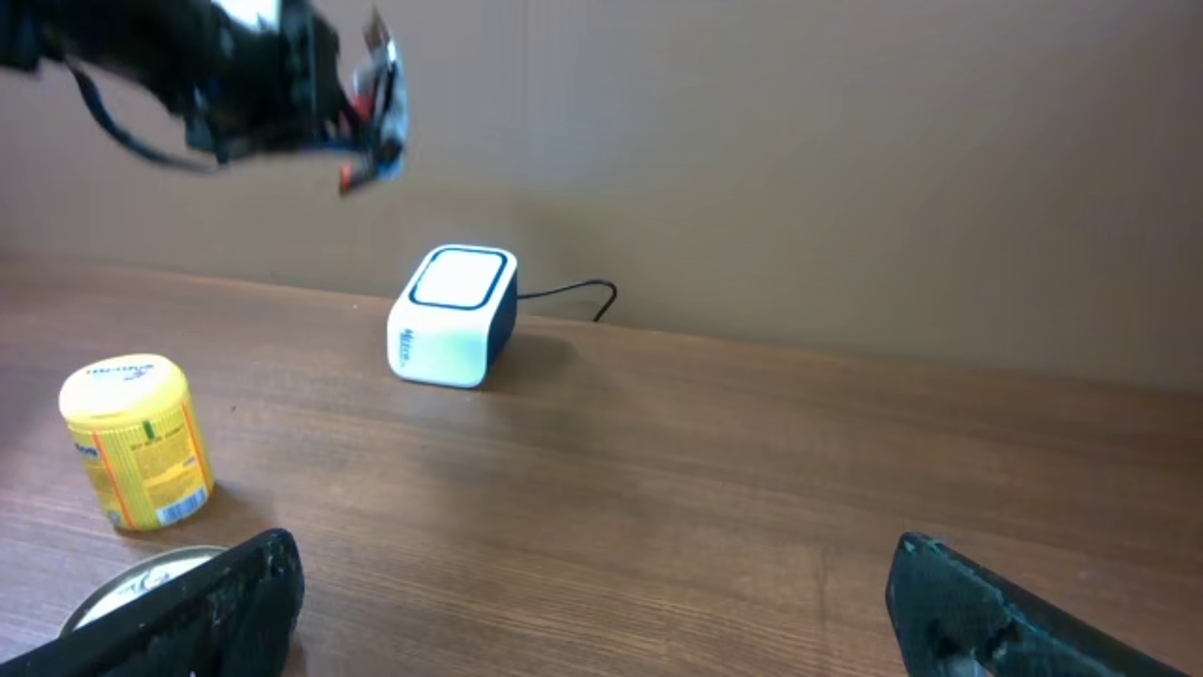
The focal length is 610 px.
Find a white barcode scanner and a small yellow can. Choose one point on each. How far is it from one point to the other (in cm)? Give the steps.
White barcode scanner: at (453, 316), depth ≈ 50.6 cm
Small yellow can: at (123, 397), depth ≈ 32.6 cm
Difference in the image plane ≈ 14.6 cm
Depth difference = 50.6 - 32.6 = 18.0 cm
Distance = √(difference in the image plane² + depth difference²) = √(14.6² + 18.0²) = 23.2 cm
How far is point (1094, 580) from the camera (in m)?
0.350
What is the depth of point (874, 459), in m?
0.450
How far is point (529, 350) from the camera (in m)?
0.592
